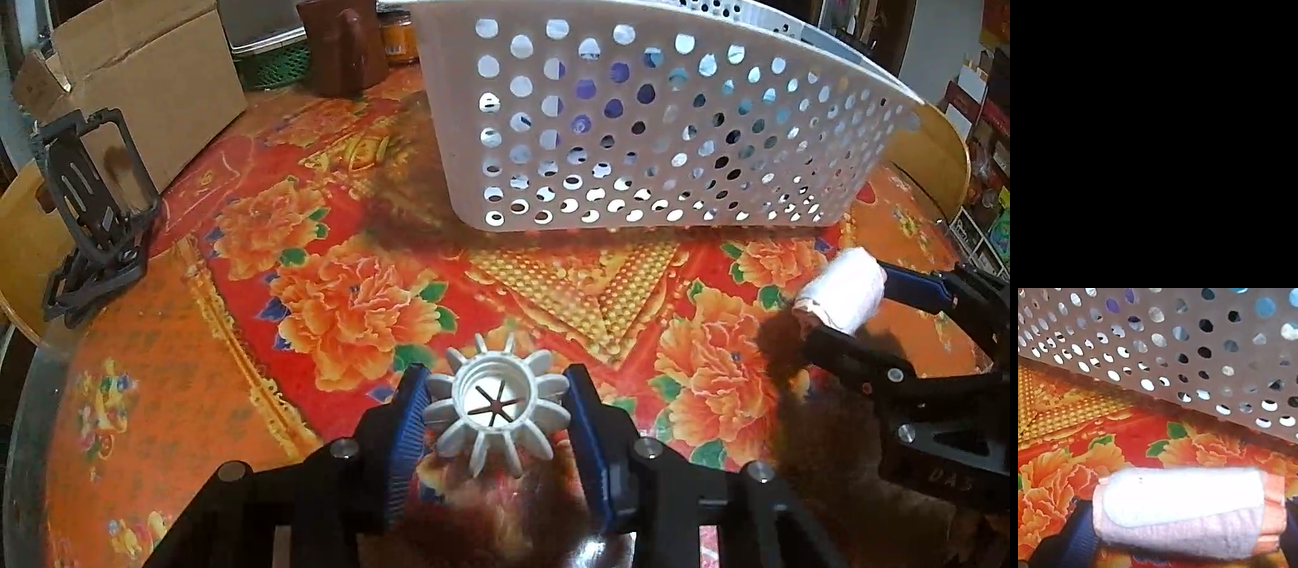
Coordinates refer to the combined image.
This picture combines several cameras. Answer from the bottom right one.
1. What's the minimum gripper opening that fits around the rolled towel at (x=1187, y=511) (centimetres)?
3.5
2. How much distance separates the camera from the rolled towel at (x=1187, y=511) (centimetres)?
10.7
